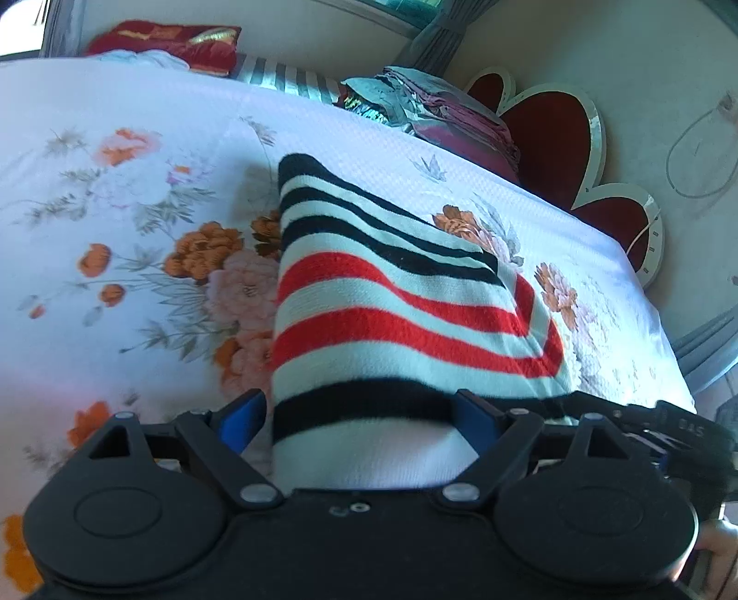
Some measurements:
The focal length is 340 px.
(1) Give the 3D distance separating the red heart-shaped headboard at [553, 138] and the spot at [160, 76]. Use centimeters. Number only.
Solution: 138.5
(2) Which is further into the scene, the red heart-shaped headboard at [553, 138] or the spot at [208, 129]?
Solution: red heart-shaped headboard at [553, 138]
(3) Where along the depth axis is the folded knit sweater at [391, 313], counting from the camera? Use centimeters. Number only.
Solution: 16.7
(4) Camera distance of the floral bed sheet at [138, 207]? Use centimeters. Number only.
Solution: 18.9
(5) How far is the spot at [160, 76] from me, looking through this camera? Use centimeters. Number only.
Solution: 28.7
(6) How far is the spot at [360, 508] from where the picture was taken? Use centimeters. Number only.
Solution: 5.7
